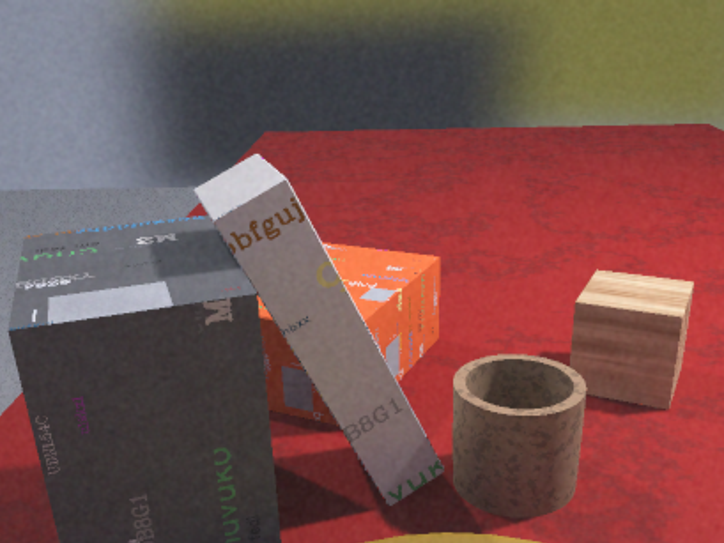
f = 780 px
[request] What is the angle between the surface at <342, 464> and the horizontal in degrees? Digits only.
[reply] 0
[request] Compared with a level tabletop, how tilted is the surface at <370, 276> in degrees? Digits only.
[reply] 0
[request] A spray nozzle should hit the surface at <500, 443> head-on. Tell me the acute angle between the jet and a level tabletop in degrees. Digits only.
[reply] 0
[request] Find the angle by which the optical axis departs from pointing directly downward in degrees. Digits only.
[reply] 70
